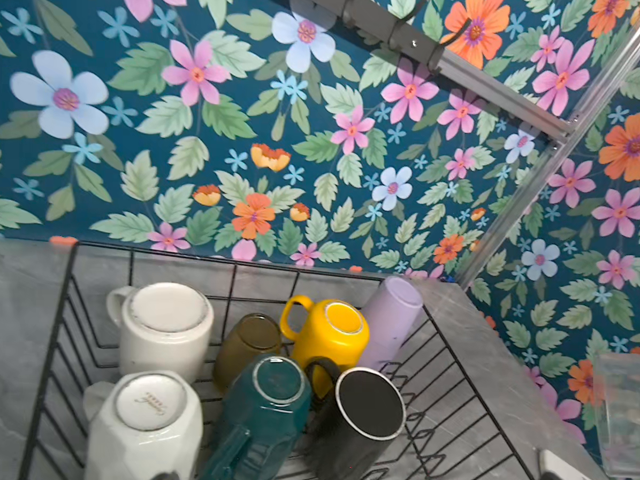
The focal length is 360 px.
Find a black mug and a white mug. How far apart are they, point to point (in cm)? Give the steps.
Black mug: at (363, 415), depth ≈ 35.3 cm
White mug: at (162, 315), depth ≈ 35.4 cm
Gap across the image ≈ 21.7 cm
Depth gap = 35.4 − 35.3 = 0.1 cm
Total distance = √(gap across the image² + depth gap²) = √(21.7² + 0.1²) = 21.7 cm
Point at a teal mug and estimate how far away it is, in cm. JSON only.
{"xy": [266, 404], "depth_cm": 29.9}
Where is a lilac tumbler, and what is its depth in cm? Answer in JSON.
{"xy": [391, 310], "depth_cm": 46.9}
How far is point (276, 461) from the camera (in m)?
0.340
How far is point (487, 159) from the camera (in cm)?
74.8
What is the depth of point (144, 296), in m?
0.360
